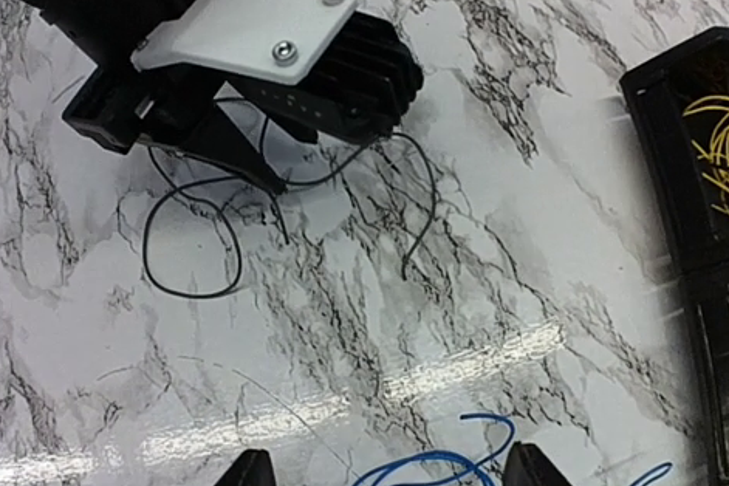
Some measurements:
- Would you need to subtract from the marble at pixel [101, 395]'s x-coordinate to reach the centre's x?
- no
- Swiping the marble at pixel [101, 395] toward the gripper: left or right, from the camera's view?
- right
